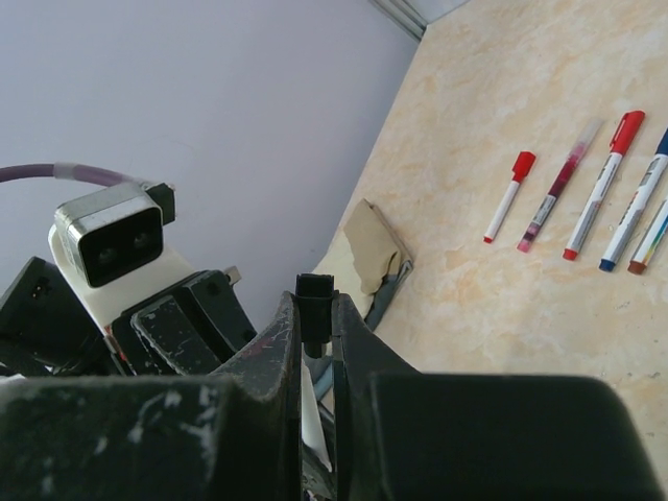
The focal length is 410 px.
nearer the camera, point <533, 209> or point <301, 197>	point <533, 209>
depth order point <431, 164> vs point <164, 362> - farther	point <431, 164>
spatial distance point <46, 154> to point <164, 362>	57.5 centimeters
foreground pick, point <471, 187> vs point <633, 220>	point <633, 220>
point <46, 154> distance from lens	60.6 centimeters
